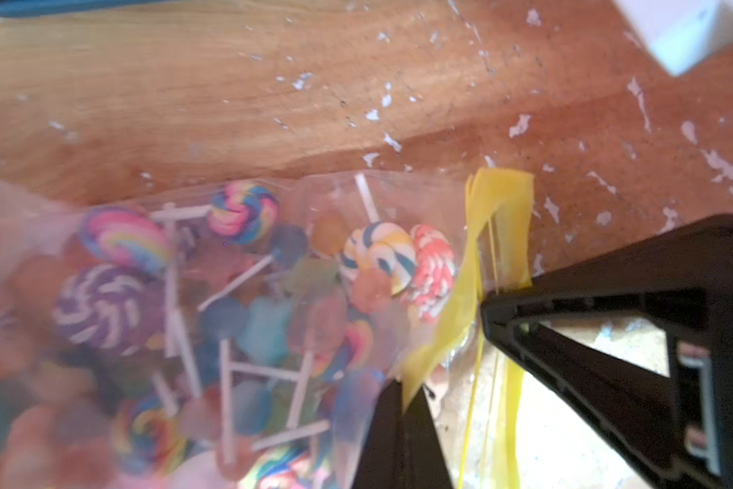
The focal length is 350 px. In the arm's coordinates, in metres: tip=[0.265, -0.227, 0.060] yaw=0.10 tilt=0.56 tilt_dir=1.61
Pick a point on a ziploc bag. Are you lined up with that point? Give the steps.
Ziploc bag: pixel (148, 356)
Spot straight below the gripper: (392, 343)
Gap right in the picture ≈ -0.082 m
Gap up in the picture ≈ 0.003 m
Picture right, in the arm's axes = (cos(yaw), sin(yaw)) = (cos(0.10), sin(0.10)) = (0.995, 0.100)
Picture up, in the arm's axes = (-sin(yaw), cos(yaw)) = (-0.100, 0.995)
Move = gap right × picture right + gap up × picture up = -0.082 × (0.995, 0.100) + 0.003 × (-0.100, 0.995) = (-0.082, -0.005) m
Target = tip + move = (0.265, -0.227) + (-0.082, -0.005) = (0.183, -0.232) m
Distance to move = √((-0.082)² + (-0.005)²) = 0.082 m
Lined up (within 0.02 m)? 0.082 ≥ 0.02, so no
